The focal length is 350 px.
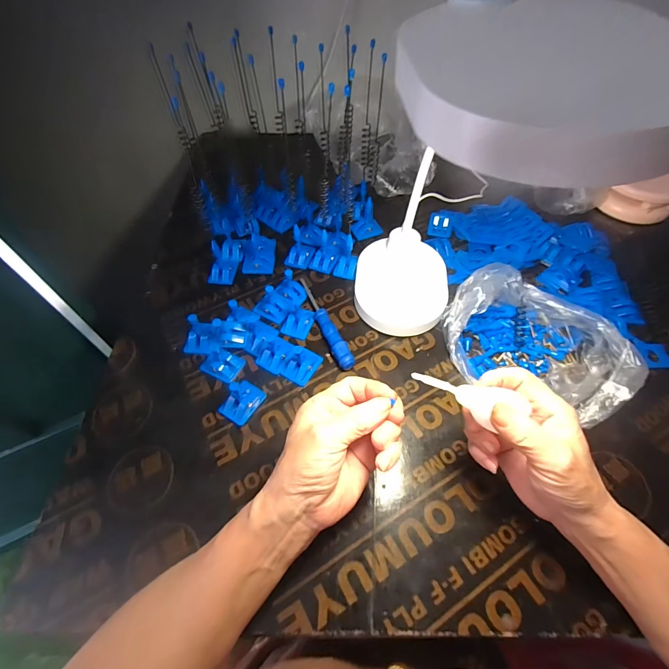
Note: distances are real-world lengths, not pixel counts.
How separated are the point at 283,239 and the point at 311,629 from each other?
1.553ft

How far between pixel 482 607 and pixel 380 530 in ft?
0.33

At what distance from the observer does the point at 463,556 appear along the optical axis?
1.033 ft

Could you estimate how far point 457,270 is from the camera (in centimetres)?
50.4

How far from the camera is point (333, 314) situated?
467 mm

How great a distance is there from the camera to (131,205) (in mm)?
830

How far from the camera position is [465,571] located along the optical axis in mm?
309

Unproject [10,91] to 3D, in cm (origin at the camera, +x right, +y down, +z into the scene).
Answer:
(-48.2, -36.1, 52.3)

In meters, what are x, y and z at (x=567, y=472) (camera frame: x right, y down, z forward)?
(0.162, 0.097, 0.246)

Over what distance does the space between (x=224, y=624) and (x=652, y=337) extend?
1.789 ft

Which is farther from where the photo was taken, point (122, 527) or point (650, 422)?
point (650, 422)

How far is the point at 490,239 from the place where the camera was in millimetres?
529

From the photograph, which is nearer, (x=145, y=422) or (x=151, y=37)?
(x=145, y=422)

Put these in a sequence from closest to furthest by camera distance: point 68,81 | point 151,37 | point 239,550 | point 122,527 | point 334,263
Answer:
point 239,550, point 122,527, point 334,263, point 68,81, point 151,37

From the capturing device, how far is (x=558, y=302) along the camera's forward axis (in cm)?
42.6

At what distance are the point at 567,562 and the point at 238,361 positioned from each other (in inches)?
15.10

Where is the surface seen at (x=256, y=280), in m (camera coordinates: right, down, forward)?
(-0.112, -0.077, 0.503)

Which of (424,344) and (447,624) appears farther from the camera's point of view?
(424,344)

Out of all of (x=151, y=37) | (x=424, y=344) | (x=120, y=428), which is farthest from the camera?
(x=151, y=37)

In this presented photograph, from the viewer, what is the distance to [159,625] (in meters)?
0.24

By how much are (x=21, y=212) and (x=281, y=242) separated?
389 millimetres

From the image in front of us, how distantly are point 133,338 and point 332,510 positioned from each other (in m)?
0.34

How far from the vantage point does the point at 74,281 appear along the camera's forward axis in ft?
2.06
